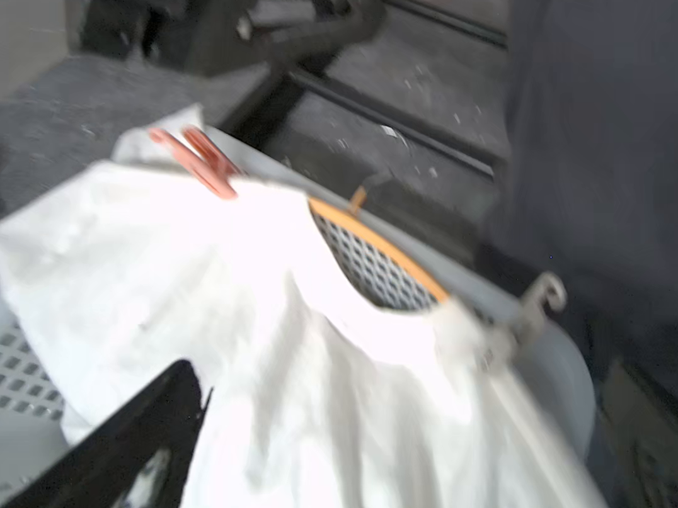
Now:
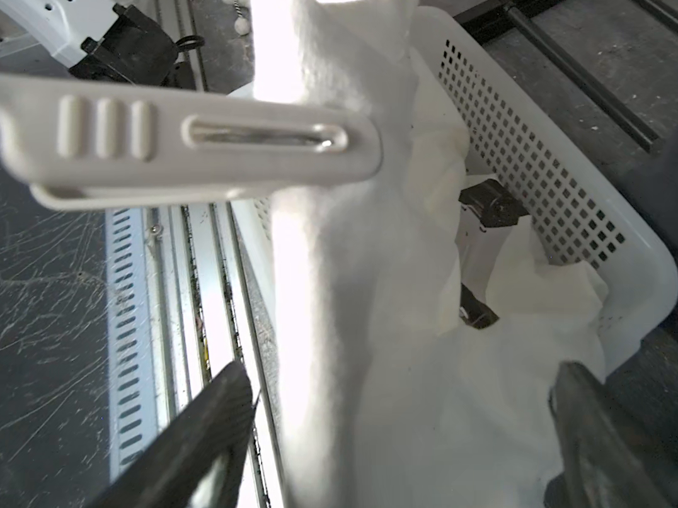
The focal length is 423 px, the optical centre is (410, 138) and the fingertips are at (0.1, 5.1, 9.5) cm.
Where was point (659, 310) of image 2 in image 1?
[587, 405]
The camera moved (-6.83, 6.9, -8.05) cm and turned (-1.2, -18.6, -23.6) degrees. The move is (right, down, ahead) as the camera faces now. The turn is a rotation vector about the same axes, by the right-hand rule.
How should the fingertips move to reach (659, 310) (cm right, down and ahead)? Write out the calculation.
Same point in image 1: (587, 405)
Lens distortion: small
Without the rotation = (587, 405) rotated by (1.2, 18.6, 23.6) degrees = (618, 520)
Parallax in y = 520 − 310 = 210 px
Pixels from centre = 520 − 138 = 382 px
Depth = (focal length × move down − pixels from centre × move ahead) / parallax = (423 × 6.9 − 382 × (-8.05)) / 210 = (2918.7 − (-3075.1)) / 210 = 5993.8 / 210 = 28.5 cm
Right of the camera ≈ 16.8 cm
Down from the camera ≈ 10.8 cm
From the fingertips = (right, down, depth) − fingertips = (16.8, 10.8, 28.5) − (0.1, 5.1, 9.5) = (16.7, 5.7, 19.0) cm
Would the fingertips close on that exact spot? no
